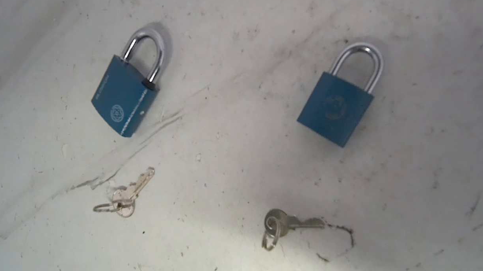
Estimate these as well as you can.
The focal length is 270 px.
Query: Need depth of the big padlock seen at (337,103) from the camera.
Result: ~118 mm
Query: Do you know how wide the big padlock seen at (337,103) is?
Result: ~24 mm
